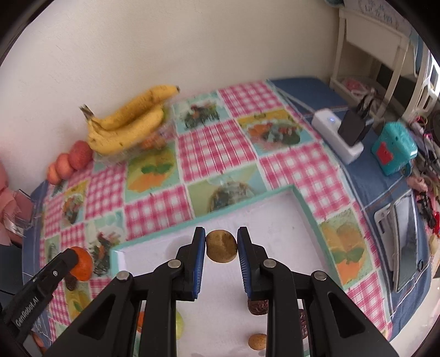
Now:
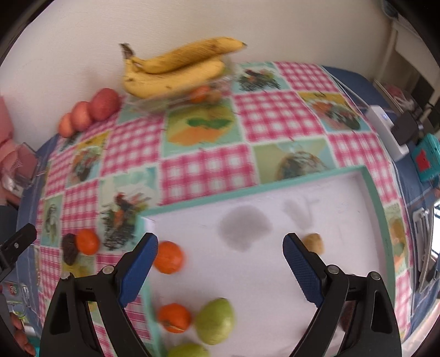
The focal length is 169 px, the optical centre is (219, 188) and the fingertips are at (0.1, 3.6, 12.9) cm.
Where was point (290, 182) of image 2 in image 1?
[219, 212]
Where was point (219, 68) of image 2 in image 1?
[159, 117]
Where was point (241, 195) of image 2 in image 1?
[181, 227]
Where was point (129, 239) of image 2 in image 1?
[110, 267]
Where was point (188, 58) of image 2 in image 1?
[133, 113]
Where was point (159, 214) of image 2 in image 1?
[126, 248]
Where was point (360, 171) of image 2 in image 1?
[291, 190]
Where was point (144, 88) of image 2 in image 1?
[104, 147]
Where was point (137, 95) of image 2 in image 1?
[101, 152]
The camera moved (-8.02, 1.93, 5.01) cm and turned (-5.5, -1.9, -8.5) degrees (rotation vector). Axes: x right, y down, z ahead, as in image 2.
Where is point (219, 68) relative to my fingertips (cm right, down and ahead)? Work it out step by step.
Same point in image 1: (159, 117)
Lens distortion: too large to triangulate
Depth by eye ≈ 22.1 cm
Right of the camera ≈ 0.0 cm
Down from the camera ≈ -19.4 cm
Offset = (right, down, depth) − fingertips = (0.0, -19.4, 22.1) − (0.1, 3.6, 12.9) = (-0.1, -23.0, 9.2) cm
Would the fingertips close on that exact spot? no
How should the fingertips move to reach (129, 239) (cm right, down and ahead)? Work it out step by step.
Same point in image 1: (110, 267)
Lens distortion: too large to triangulate
Depth by eye ≈ 19.4 cm
Right of the camera ≈ -11.9 cm
Down from the camera ≈ 6.8 cm
Offset = (right, down, depth) − fingertips = (-11.9, 6.8, 19.4) − (0.1, 3.6, 12.9) = (-12.0, 3.2, 6.5) cm
Would the fingertips close on that exact spot? no
